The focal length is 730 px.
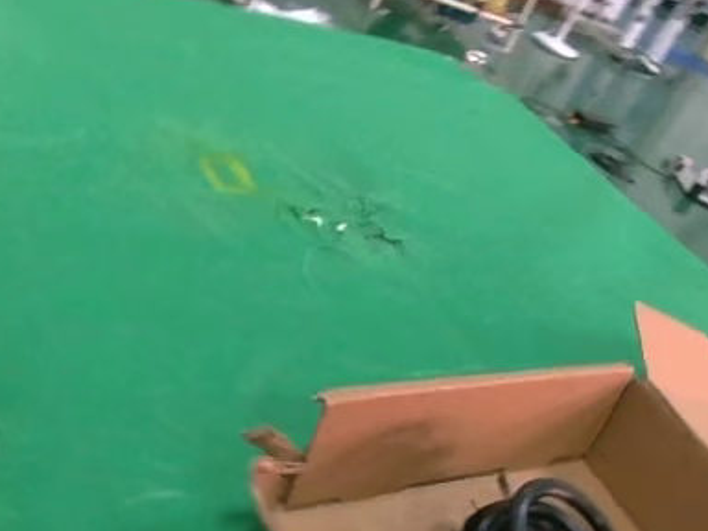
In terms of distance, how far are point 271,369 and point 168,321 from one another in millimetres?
51

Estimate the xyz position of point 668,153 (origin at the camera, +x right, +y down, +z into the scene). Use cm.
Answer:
(175.6, -62.0, 415.2)

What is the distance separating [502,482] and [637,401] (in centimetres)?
7.6

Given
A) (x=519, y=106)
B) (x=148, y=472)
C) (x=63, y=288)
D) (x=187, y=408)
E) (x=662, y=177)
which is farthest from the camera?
(x=662, y=177)

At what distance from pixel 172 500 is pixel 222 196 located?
212 millimetres

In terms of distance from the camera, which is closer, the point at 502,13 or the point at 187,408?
the point at 187,408

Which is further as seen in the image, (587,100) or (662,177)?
(587,100)

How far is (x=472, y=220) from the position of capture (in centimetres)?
53.1

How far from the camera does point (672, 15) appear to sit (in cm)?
566.6

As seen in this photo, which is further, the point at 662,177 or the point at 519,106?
the point at 662,177

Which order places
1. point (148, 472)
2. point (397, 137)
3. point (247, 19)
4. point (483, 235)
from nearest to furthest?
point (148, 472), point (483, 235), point (397, 137), point (247, 19)

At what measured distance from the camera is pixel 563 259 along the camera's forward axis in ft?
1.77

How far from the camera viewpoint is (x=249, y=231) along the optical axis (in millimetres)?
402

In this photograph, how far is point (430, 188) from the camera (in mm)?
545

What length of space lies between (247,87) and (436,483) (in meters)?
0.36

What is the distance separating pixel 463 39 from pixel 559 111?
0.92 metres

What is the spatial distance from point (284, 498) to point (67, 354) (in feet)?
0.34

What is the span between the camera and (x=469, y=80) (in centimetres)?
82.0

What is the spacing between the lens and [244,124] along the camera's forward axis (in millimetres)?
507

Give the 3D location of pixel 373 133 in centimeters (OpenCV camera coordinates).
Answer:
(1.5, -10.4, 58.5)

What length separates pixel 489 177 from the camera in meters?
0.61

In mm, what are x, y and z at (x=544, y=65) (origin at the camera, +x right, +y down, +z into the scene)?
(1218, -1277, 4757)

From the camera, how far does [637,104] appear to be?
191.63 inches
